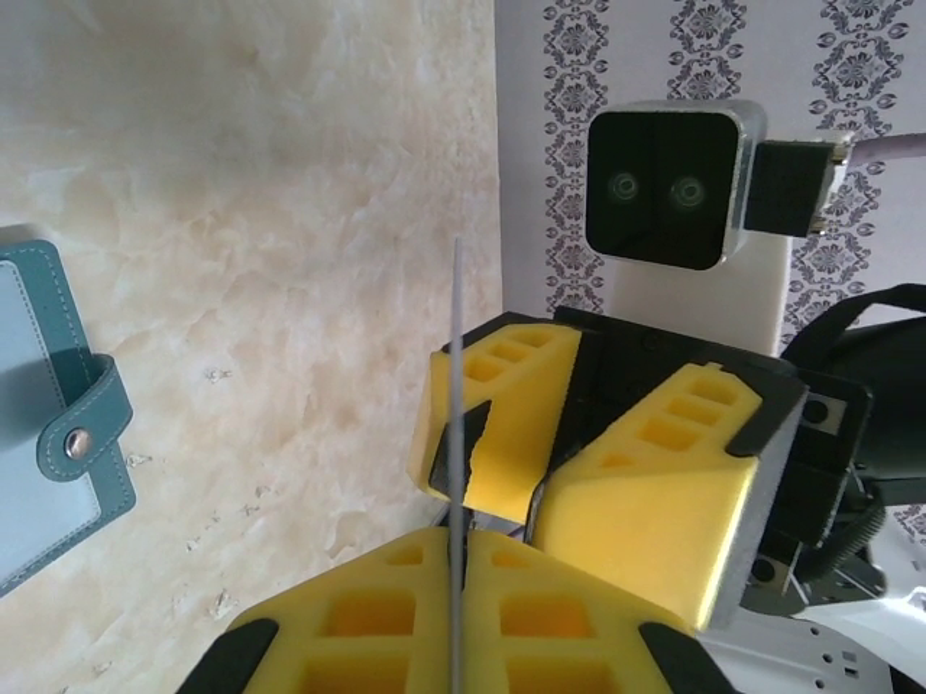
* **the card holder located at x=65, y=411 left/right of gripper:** left
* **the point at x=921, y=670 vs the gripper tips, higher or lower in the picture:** lower
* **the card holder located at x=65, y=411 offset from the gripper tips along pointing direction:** 76 mm
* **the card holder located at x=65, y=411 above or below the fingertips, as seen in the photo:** above
